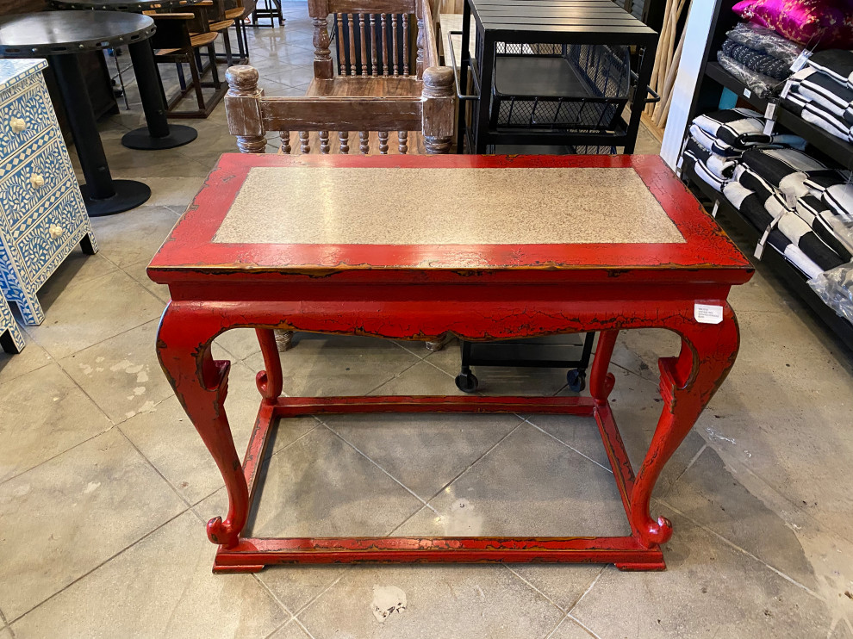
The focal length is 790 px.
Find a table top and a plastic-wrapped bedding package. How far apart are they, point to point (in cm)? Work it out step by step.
Table top: at (445, 218), depth ≈ 156.1 cm
Plastic-wrapped bedding package: at (765, 41), depth ≈ 286.8 cm
Gap across the image ≈ 143.9 cm
Depth gap = 286.8 - 156.1 = 130.7 cm
Straight-line distance = √(gap across the image² + depth gap²) = √(143.9² + 130.7²) = 194.4 cm
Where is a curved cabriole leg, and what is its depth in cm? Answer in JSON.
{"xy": [681, 409], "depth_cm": 158.8}
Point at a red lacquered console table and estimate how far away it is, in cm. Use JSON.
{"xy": [441, 288], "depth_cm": 144.8}
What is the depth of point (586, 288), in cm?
146.0
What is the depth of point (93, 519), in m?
1.922
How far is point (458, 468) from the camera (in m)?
2.083
